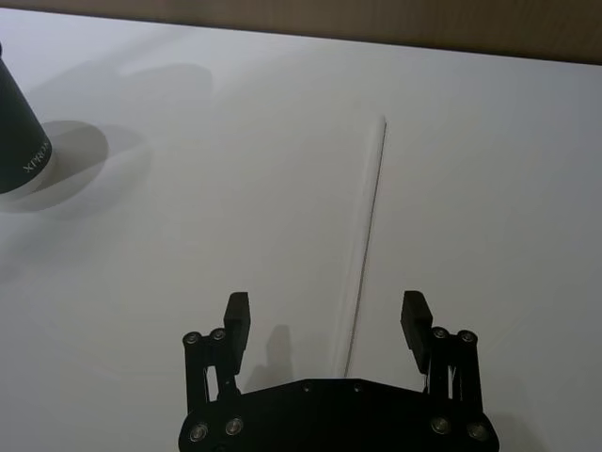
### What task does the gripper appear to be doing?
Reaching to pick up a straw

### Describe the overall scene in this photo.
A black two-fingered gripper reaches in from the bottom edge over a plain pale surface. A long, thin white stick-like object lies between and ahead of its open fingers, and a dark cup-like object with pale lettering is partly visible at the left. A brownish strip runs along the top of the view.

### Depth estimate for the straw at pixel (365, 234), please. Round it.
Approx. 27 cm.

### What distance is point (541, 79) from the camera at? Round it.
Approx. 38 cm.

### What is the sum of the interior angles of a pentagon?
The interior angles of a pentagon add up to 540 degrees.

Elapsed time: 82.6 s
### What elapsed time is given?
82.6 seconds

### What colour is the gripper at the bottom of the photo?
The gripper is black.

